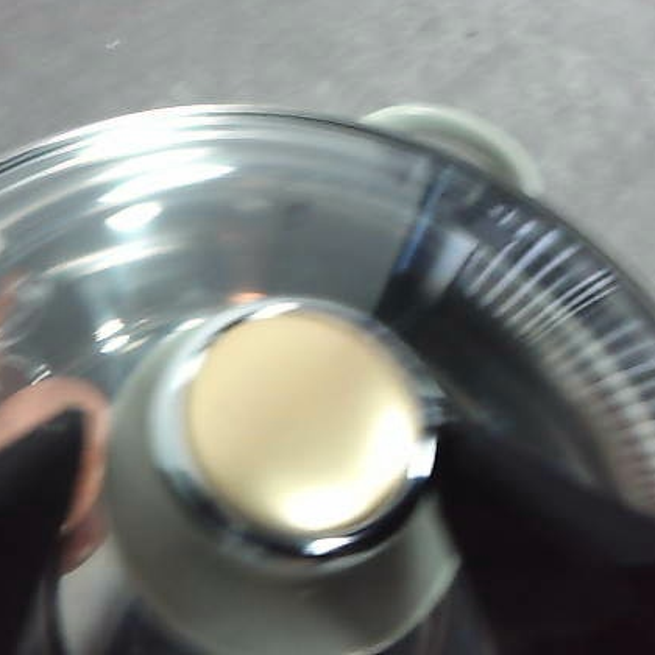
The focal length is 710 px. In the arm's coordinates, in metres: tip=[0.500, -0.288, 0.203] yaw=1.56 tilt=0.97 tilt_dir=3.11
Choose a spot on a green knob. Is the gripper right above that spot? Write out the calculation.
Green knob: pixel (306, 428)
Going straight down, the gripper lands at: (252, 424)
Gap right in the image ~ 0.008 m
Gap up in the image ~ -0.007 m
Image right, in the arm's axes = (cos(yaw), sin(yaw)) = (cos(1.56), sin(1.56)) = (0.011, 1.000)
Image up, in the arm's axes = (-sin(yaw), cos(yaw)) = (-1.000, 0.011)
Move = gap right * image right + gap up * image up = 0.008 * (0.011, 1.000) + (-0.007) * (-1.000, 0.011) = (0.007, 0.008) m
New position = tip + move = (0.500, -0.288) + (0.007, 0.008) = (0.507, -0.280) m
Distance to move = sqrt(0.007**2 + 0.008**2) = 0.011 m
Lined up (within 0.02 m)? 0.011 < 0.02, so yes
